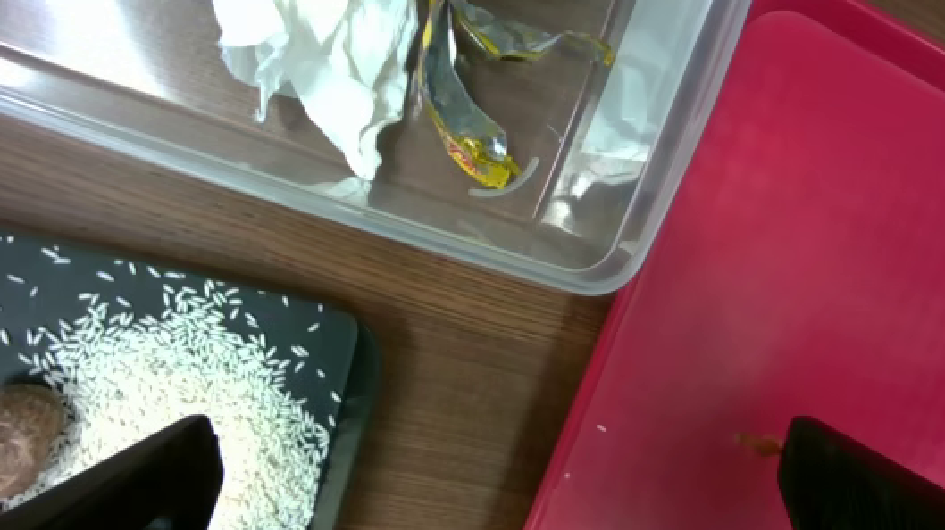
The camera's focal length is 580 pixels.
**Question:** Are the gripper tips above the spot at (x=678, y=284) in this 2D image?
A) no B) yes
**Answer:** A) no

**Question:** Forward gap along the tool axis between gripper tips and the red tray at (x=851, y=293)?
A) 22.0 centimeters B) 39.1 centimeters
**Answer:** A) 22.0 centimeters

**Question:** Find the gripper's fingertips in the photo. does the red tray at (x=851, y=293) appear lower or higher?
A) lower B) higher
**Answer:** B) higher

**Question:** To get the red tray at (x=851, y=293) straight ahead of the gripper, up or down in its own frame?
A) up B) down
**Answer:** B) down

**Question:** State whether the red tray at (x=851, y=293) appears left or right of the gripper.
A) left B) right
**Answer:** B) right

